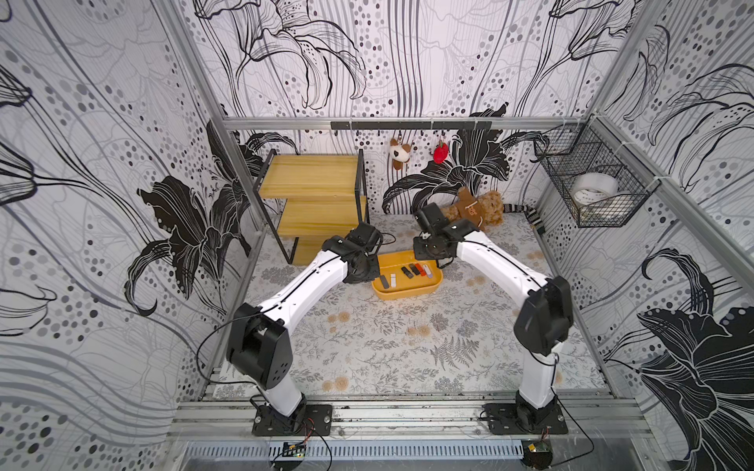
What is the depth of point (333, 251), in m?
0.587
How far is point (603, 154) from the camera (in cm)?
85.4
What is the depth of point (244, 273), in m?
1.115
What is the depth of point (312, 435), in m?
0.728
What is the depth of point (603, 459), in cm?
69.5
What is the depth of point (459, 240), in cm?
61.5
